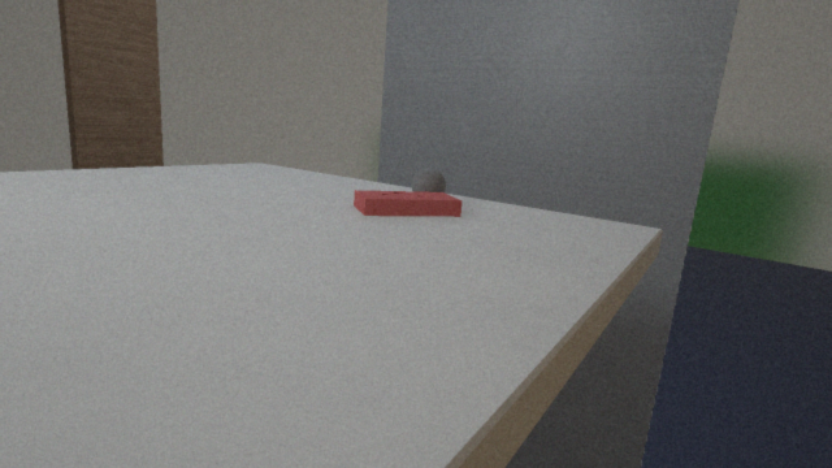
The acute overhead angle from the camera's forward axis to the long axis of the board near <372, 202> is 70°.
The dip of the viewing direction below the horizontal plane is 13°.
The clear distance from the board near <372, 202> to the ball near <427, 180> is 5 mm.
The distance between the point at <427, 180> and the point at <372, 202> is 99 mm.
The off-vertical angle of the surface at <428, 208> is 0°.
